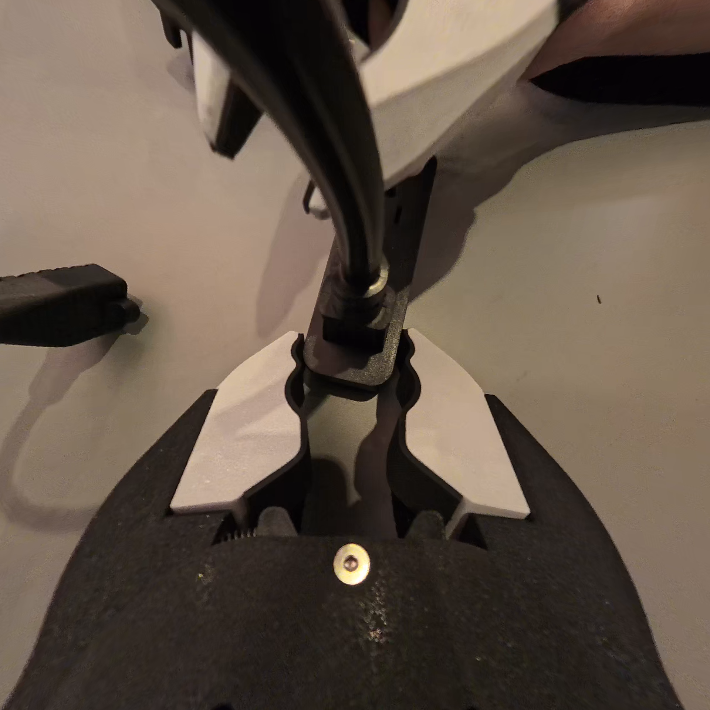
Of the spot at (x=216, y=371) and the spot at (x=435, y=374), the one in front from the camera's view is the spot at (x=435, y=374).
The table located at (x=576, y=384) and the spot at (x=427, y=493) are 0.120 meters apart.
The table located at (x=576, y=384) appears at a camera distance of 0.144 meters.
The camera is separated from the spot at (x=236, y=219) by 0.162 meters.
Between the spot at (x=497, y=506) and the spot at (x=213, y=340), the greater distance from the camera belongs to the spot at (x=213, y=340).
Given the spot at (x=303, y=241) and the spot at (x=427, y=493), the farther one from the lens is the spot at (x=303, y=241).
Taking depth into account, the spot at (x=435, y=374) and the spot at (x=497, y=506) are 0.046 meters apart.
